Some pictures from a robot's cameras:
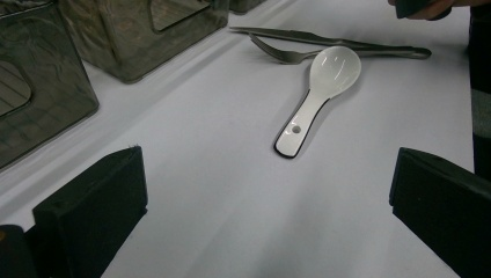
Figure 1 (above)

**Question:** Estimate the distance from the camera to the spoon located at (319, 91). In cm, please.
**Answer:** 20.7

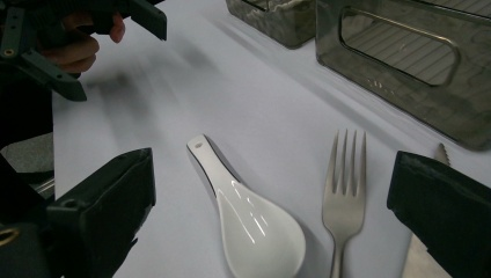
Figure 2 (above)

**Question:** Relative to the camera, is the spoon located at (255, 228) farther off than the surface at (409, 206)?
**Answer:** yes

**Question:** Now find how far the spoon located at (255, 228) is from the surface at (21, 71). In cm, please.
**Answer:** 19.4

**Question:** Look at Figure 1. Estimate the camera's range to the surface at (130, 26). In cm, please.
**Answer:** 18.4

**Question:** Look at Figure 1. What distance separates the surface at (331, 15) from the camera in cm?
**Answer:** 33.7

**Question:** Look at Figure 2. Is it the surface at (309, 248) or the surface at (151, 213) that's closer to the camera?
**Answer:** surface at (309, 248)

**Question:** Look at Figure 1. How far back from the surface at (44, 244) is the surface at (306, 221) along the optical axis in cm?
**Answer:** 9.4

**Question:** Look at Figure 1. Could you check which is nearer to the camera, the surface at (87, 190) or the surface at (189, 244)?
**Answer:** surface at (87, 190)

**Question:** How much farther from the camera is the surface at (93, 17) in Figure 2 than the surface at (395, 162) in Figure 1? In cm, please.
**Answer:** 4.8

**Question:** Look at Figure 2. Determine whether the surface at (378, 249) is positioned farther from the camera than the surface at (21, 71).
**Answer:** no

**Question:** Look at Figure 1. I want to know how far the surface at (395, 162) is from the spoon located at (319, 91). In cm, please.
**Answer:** 7.8

